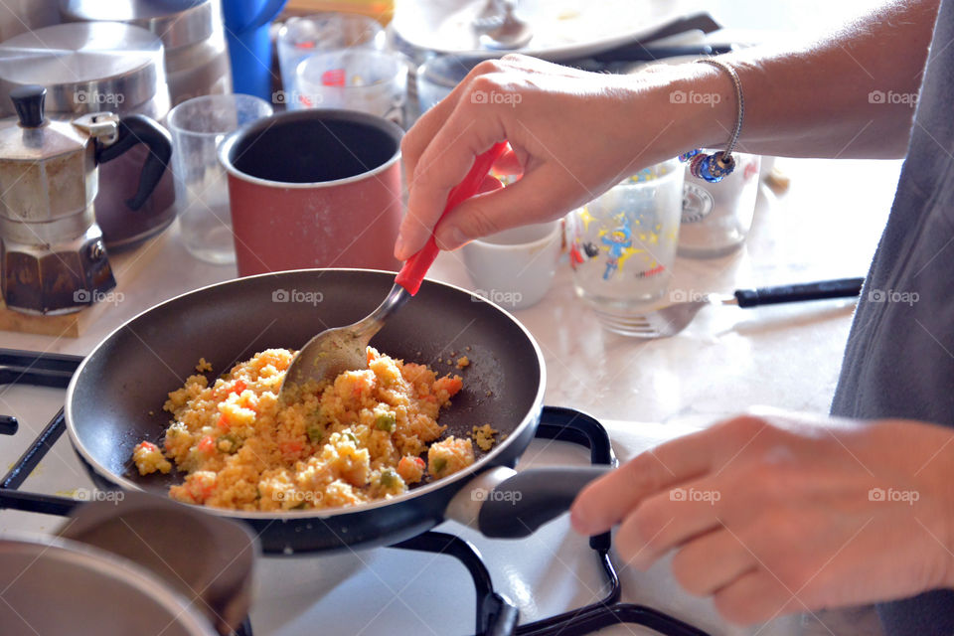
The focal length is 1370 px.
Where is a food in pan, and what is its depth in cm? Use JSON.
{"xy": [306, 436], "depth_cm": 70.2}
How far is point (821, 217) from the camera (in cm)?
95.6
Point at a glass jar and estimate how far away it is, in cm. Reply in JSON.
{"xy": [627, 244], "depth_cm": 85.1}
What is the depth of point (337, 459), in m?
0.667
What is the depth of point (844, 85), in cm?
70.9
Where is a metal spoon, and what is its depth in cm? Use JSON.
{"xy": [362, 331], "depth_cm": 72.2}
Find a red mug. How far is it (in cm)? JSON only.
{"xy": [314, 191], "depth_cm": 79.4}
